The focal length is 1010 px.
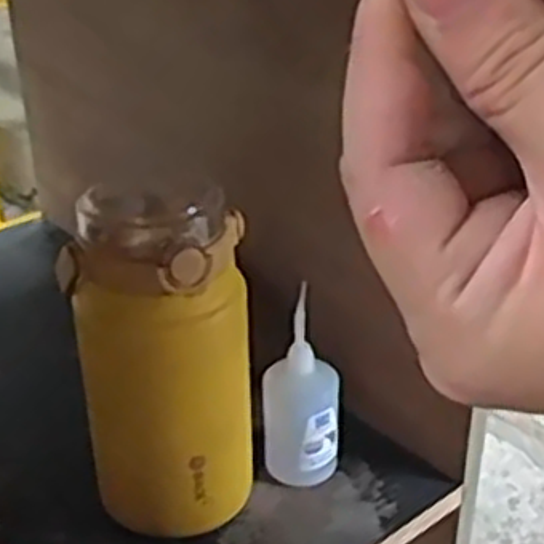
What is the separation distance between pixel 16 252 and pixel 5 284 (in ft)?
0.203

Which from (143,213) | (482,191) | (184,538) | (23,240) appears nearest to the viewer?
(482,191)

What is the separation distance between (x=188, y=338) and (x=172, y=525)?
0.434 ft

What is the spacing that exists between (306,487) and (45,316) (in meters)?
0.302

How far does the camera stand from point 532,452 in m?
1.381

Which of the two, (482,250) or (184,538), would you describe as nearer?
(482,250)

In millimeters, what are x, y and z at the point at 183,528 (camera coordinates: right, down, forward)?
(-56, 161, 631)

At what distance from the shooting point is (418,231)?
0.606ft

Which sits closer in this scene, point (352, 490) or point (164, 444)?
point (164, 444)

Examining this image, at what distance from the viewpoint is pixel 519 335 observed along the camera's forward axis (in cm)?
17.6

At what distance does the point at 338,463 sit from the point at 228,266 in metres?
0.186

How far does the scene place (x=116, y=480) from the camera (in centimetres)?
60.7

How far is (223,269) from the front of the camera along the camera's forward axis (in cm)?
56.9

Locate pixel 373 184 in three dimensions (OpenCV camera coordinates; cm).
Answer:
(1.9, -1.6, 18.6)

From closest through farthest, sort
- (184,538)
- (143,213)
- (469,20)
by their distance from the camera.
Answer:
(469,20), (143,213), (184,538)

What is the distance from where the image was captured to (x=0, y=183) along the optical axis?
157.3 cm

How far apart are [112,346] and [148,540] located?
0.142 m

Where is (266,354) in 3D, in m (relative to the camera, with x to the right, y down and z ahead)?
(-0.004, 0.055, 0.679)

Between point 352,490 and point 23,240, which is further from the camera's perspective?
point 23,240

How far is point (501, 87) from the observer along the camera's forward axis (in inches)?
6.98

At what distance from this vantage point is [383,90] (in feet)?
0.604

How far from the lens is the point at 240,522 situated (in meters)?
0.651

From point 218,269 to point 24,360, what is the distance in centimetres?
30.8
